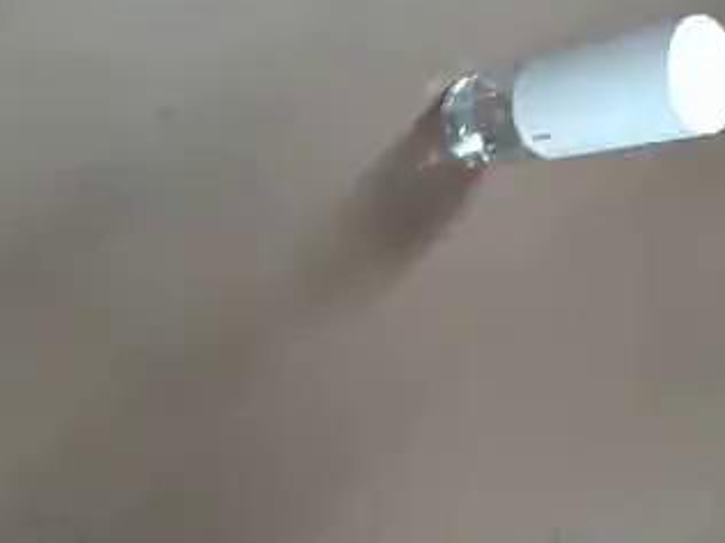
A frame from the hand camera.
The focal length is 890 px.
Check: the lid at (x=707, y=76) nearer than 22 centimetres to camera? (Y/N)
N.
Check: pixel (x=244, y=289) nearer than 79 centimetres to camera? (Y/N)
Y.
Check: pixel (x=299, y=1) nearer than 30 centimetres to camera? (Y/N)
N.
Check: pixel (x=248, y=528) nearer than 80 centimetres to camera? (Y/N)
Y.
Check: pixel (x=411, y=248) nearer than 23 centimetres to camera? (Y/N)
N.
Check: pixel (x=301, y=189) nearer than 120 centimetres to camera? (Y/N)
Y.
